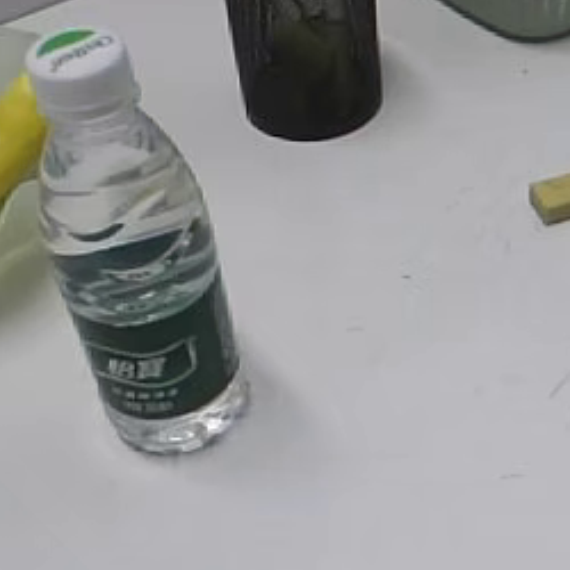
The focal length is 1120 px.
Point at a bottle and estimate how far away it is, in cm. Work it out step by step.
Position in the image: (124, 217)
Endpoints: (53, 261), (207, 218)
Size in the image = √((207 − 53)² + (261 − 218)²) = 160 px
Physical size ≈ 5.4 cm
Distance = focal length × physical size ÷ size in the image = 1120 × 5.4 ÷ 160 = 37.8 cm
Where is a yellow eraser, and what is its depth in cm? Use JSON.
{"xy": [562, 199], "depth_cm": 53.5}
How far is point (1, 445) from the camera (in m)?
0.462
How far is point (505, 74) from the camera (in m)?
0.628
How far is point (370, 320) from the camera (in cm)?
50.2
